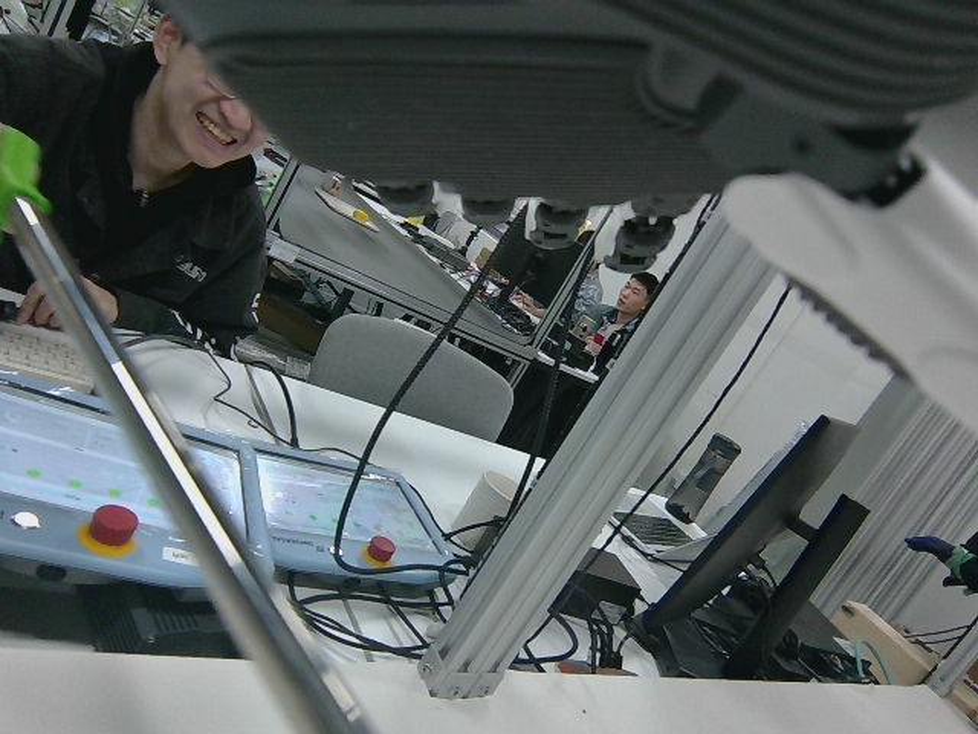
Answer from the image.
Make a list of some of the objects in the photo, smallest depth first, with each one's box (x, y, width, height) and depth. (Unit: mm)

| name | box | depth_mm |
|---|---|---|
| aluminum profile post | [419, 213, 356, 484] | 481 |
| black box | [79, 583, 161, 75] | 484 |
| blue control panel | [0, 378, 452, 211] | 498 |
| white keyboard | [0, 323, 95, 70] | 816 |
| white cup | [452, 471, 66, 79] | 973 |
| black box | [552, 547, 88, 77] | 978 |
| black computer monitor | [636, 416, 232, 261] | 1041 |
| gray chair | [309, 315, 204, 125] | 1317 |
| cardboard box | [831, 601, 109, 84] | 1410 |

